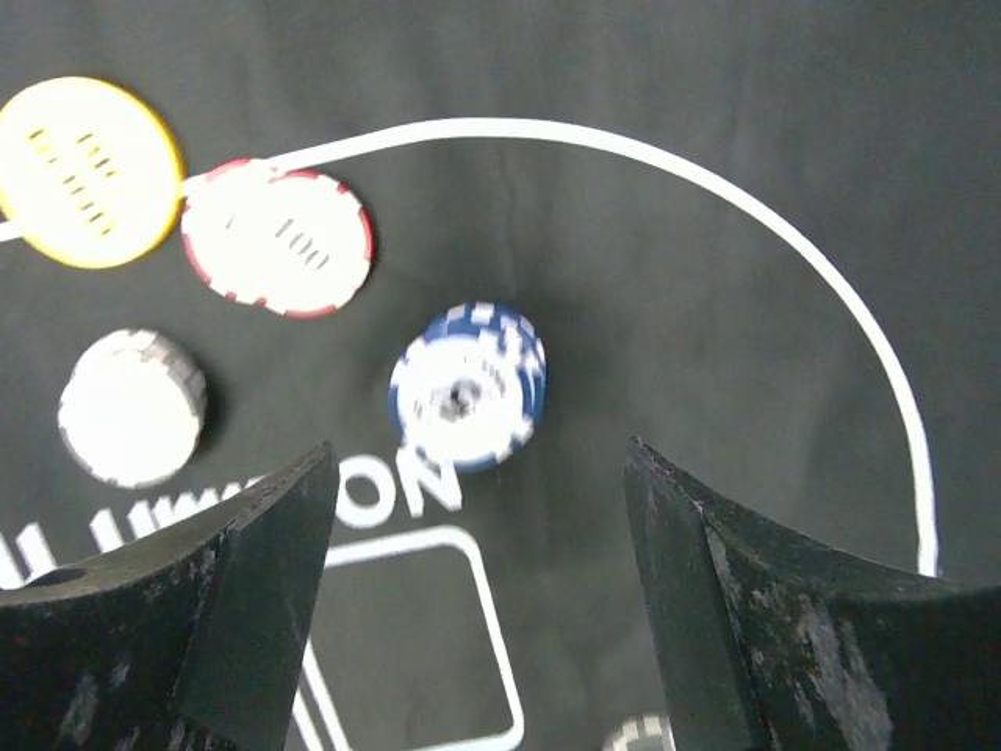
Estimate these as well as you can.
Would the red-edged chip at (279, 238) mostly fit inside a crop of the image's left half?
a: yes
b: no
a
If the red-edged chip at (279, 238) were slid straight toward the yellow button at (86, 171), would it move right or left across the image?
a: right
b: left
b
